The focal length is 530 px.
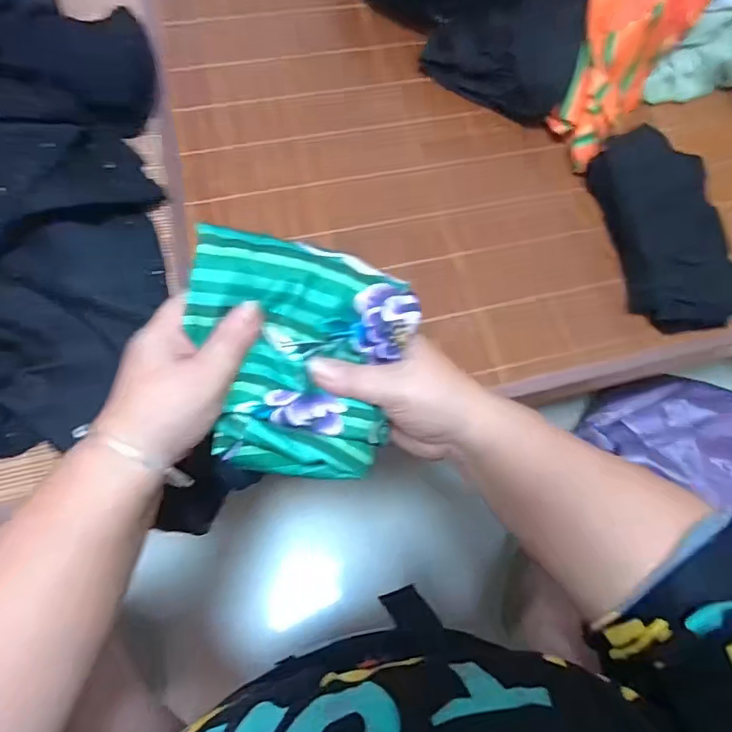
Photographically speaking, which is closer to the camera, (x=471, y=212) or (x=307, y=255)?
(x=307, y=255)

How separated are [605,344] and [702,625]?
0.861ft

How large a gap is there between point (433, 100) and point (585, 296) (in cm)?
29.1

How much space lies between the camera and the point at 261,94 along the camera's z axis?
574mm

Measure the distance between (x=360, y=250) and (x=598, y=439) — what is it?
0.430 meters

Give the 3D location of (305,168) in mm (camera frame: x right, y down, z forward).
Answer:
(-62, -211, 551)

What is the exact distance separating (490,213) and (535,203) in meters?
0.050

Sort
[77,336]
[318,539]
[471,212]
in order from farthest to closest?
[318,539], [471,212], [77,336]

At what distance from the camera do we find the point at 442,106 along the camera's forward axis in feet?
1.920

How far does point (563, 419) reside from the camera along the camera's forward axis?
34.85 inches

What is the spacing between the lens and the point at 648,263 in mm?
472

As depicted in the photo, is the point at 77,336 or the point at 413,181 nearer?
the point at 77,336

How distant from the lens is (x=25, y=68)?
19.62 inches

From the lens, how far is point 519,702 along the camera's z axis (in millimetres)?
246

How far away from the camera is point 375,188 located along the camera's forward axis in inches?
21.56

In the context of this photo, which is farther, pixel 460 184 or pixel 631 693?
pixel 460 184

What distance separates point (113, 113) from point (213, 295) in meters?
0.354

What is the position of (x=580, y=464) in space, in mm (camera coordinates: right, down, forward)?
(132, 58, 318)

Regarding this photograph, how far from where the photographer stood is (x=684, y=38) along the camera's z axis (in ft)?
1.875

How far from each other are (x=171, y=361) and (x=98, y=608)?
0.457 ft

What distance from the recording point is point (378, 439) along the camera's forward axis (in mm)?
336

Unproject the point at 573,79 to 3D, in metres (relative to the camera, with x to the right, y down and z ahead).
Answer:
(0.223, -0.308, 0.538)

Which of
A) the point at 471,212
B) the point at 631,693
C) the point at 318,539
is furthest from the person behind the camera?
the point at 318,539
